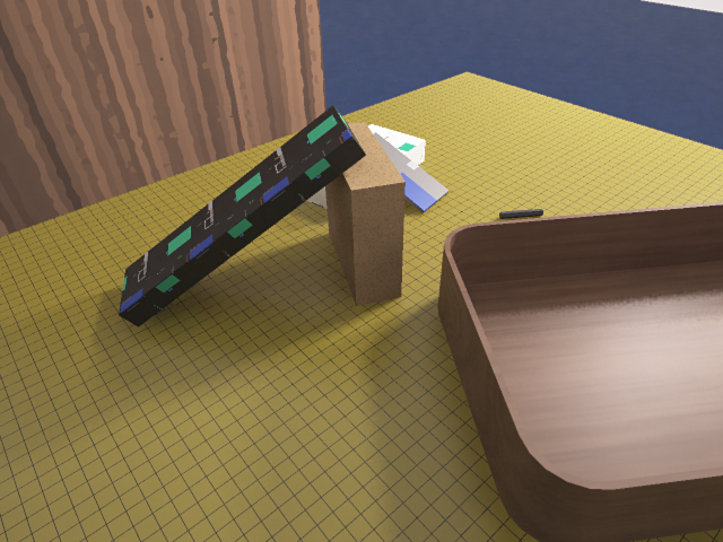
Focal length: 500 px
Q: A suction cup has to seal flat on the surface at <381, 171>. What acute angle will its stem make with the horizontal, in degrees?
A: 90°.
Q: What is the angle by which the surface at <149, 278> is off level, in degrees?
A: 32°.
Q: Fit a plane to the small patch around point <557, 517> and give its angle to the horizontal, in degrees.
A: 90°.
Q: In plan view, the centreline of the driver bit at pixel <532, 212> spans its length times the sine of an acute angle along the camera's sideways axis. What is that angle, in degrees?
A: 85°.
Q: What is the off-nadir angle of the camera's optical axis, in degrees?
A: 50°.
